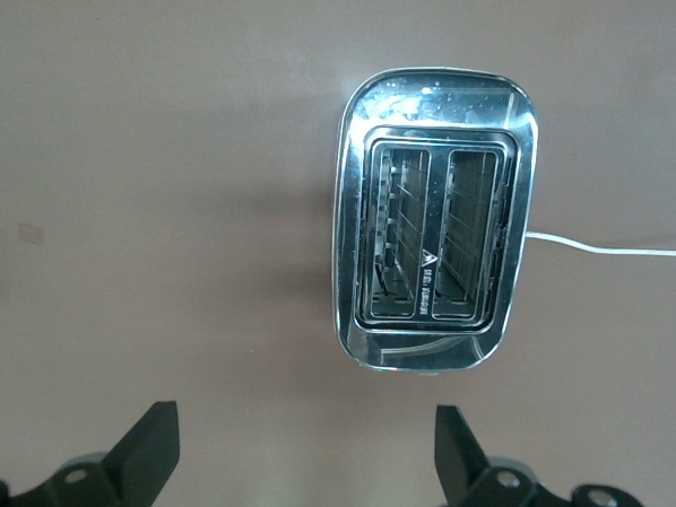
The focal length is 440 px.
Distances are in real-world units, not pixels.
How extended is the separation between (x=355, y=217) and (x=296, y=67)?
232 mm

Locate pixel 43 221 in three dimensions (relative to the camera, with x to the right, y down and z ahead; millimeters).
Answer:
(-353, -38, 522)

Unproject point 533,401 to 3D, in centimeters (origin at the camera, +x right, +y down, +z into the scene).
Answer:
(27.3, 20.7, 60.7)

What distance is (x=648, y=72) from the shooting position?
0.49m

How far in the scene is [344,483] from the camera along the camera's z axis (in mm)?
638

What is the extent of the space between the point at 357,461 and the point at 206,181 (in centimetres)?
44.2

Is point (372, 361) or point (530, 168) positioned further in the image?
point (372, 361)

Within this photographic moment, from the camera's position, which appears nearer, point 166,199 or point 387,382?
point 166,199

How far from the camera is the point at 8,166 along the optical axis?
0.50m

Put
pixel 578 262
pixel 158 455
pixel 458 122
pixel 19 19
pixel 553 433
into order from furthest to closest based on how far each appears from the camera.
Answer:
pixel 553 433 > pixel 578 262 > pixel 19 19 > pixel 458 122 > pixel 158 455

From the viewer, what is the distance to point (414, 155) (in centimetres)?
37.7

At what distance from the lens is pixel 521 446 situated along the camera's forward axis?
2.059 ft

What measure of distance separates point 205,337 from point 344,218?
0.32 meters

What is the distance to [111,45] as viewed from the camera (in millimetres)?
472

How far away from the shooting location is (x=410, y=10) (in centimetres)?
46.9

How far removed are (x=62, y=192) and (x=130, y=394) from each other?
0.913 ft

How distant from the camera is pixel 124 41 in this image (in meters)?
0.47

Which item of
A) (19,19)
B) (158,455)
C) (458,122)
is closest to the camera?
(158,455)

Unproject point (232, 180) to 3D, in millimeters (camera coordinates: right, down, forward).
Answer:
(-124, -86, 514)

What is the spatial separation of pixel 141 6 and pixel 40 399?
0.52 m

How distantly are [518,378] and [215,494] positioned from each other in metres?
0.47

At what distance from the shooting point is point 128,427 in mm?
604

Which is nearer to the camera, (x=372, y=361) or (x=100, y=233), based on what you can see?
(x=372, y=361)
